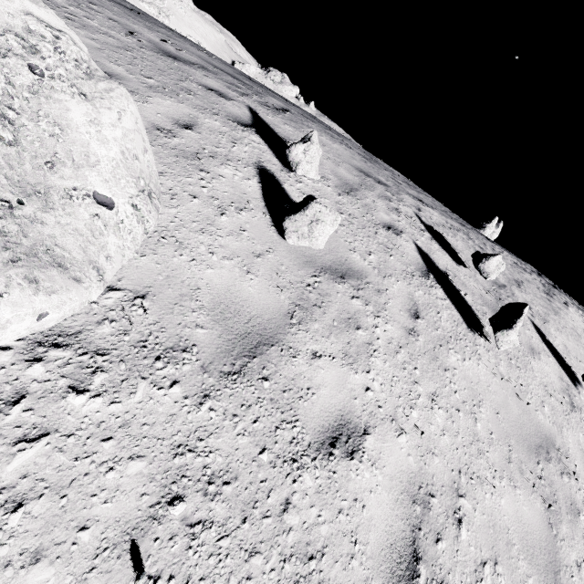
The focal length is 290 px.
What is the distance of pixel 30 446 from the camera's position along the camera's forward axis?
1575mm

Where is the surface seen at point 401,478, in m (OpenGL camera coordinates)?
(1.03, -1.75, -2.74)

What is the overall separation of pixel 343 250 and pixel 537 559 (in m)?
4.11

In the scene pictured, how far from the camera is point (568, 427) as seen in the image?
5.21m

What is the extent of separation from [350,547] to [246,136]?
513 centimetres

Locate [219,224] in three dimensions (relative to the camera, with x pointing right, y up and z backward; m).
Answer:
(-0.80, 0.75, -3.21)

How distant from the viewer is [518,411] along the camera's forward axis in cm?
453

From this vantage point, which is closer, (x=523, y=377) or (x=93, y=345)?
(x=93, y=345)

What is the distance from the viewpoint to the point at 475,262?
6.22m

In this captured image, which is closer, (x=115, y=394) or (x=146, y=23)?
(x=115, y=394)

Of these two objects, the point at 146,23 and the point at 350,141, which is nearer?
the point at 146,23

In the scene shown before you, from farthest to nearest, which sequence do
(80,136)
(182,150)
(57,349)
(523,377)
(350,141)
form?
(350,141) → (523,377) → (182,150) → (80,136) → (57,349)

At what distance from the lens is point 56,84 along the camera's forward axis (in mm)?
2246

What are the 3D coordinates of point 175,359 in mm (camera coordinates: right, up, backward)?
(-876, -512, -2199)

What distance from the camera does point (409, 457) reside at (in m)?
2.91

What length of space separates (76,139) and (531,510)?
6.05 metres

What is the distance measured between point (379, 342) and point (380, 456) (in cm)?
126

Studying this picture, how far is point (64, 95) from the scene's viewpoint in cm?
227

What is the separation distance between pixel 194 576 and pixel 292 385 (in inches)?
53.3

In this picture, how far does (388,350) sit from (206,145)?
3526 mm

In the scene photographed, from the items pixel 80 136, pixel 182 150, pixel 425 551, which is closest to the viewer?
pixel 80 136

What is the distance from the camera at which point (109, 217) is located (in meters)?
2.35

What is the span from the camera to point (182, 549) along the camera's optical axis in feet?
5.54
